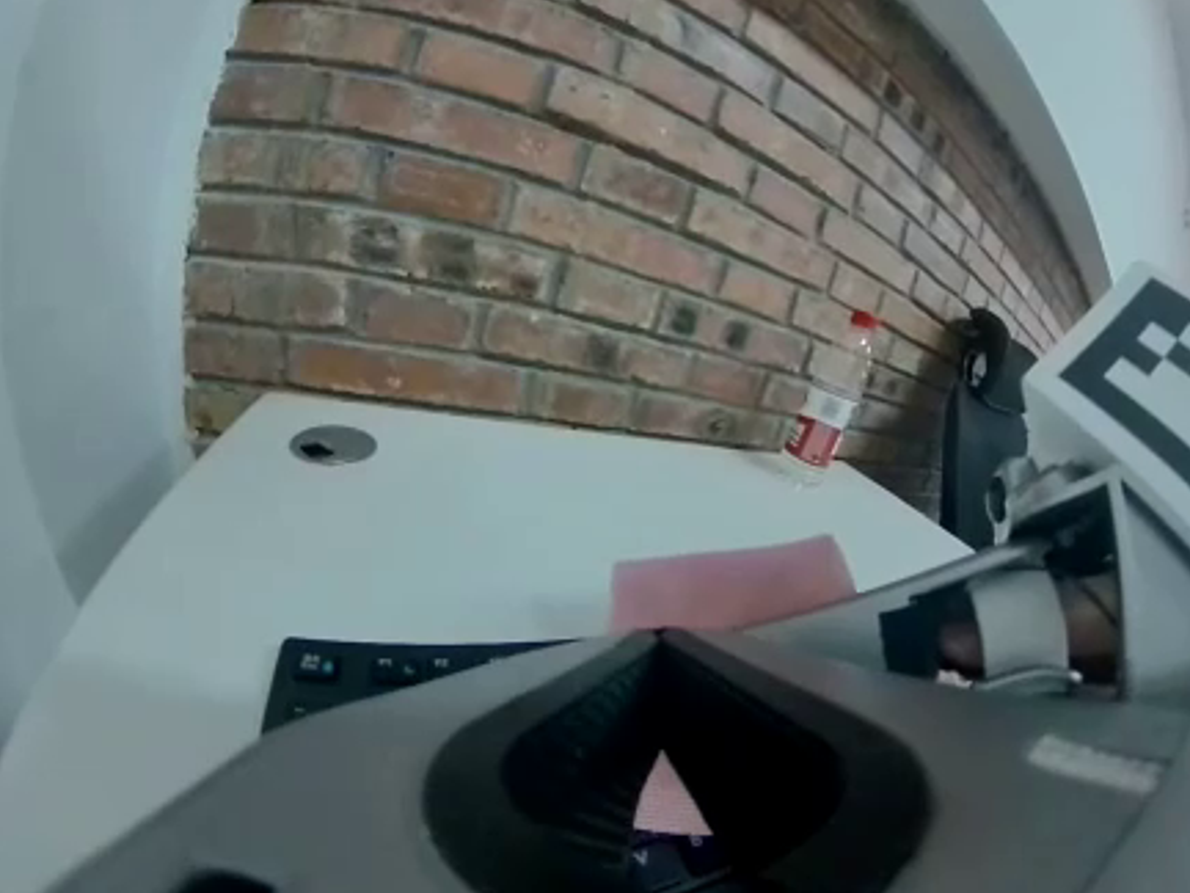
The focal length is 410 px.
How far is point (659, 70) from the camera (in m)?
0.341
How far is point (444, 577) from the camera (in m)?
0.213
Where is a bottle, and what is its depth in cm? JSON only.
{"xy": [836, 395], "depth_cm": 46.2}
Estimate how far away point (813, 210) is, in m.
0.476
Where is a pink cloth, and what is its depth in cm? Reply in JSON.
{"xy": [767, 582], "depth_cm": 14.1}
